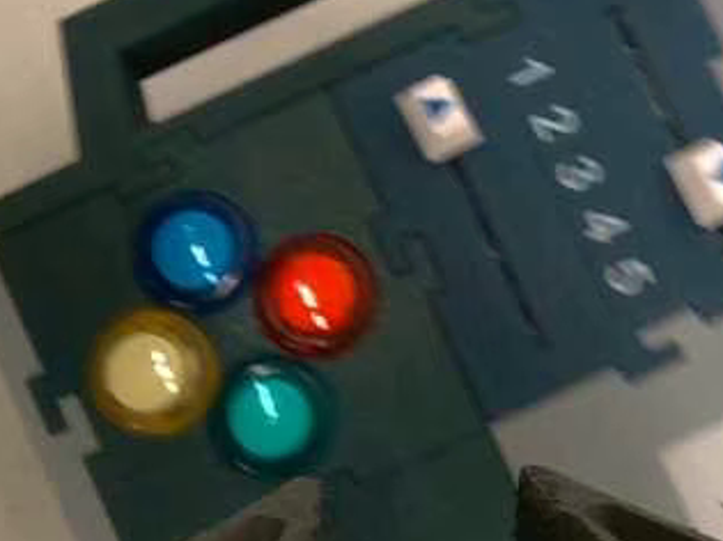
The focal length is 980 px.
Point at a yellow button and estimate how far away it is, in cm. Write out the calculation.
Position in the image: (152, 374)
Edge pixels: (90, 360), (219, 385)
Size in the image = √((219 - 90)² + (385 - 360)²) = 131 px
Actual size ≈ 3.3 cm
Depth = focal length · actual size / size in the image = 980 · 3.3 / 131 = 24.7 cm
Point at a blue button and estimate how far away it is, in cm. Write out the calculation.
Position in the image: (198, 248)
Edge pixels: (136, 252), (258, 252)
Size in the image = 258 - 136 = 122 px
Actual size ≈ 3.1 cm
Depth = focal length · actual size / size in the image = 980 · 3.1 / 122 = 24.9 cm
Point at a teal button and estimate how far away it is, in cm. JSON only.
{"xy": [271, 420], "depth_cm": 24.8}
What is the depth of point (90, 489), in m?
0.26
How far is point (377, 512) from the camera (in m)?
0.26
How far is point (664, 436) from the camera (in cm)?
25.6
